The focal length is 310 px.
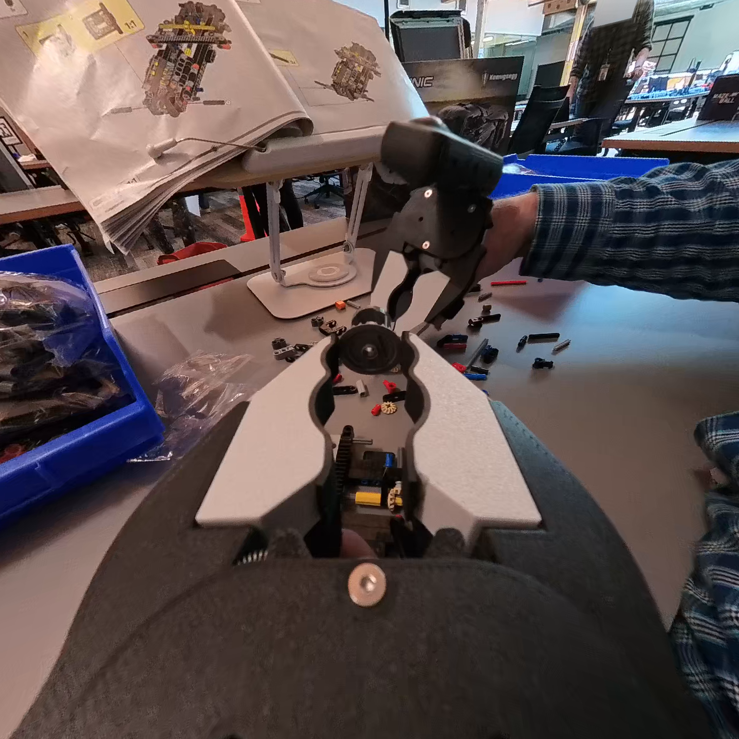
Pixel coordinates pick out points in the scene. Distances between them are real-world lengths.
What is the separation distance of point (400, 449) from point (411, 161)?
0.586ft

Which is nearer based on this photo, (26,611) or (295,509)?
(295,509)

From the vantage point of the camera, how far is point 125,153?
26.8 cm

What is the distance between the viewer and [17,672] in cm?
15.0

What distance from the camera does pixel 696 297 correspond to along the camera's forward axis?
0.287 meters

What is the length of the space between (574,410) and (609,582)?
23.7 cm

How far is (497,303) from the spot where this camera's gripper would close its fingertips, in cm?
30.0

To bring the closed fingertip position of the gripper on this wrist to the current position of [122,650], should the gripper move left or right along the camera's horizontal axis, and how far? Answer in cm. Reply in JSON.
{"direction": "left", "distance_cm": 3.4}

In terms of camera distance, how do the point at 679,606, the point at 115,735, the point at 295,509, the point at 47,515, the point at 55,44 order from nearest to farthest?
the point at 115,735 → the point at 295,509 → the point at 679,606 → the point at 47,515 → the point at 55,44

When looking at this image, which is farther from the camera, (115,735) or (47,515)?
(47,515)

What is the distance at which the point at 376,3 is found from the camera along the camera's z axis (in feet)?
15.671

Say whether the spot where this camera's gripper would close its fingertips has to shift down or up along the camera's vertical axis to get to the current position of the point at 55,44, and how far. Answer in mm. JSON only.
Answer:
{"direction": "up", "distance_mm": 254}

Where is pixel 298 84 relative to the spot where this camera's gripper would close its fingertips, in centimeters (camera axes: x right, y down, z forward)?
(-7.9, -30.3, 19.5)

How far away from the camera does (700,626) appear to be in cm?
14.2

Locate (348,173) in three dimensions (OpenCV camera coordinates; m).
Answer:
(-0.045, -0.417, 0.660)

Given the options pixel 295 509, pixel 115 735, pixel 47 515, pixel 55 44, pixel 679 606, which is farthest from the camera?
pixel 55 44

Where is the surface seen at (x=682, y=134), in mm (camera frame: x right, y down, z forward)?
(1362, -1021, 1347)

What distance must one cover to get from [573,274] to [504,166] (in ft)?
1.644

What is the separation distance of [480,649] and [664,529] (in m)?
0.216

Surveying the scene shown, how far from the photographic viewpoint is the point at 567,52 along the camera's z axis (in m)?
4.827

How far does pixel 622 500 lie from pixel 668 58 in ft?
24.120

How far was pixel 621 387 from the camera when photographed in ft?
0.884

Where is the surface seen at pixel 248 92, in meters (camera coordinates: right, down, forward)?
(-0.112, -0.256, 0.287)

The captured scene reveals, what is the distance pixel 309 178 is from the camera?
4769mm

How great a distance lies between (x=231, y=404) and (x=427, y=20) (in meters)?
1.041

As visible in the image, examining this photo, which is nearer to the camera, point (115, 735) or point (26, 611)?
point (115, 735)

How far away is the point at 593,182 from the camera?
27.0 cm
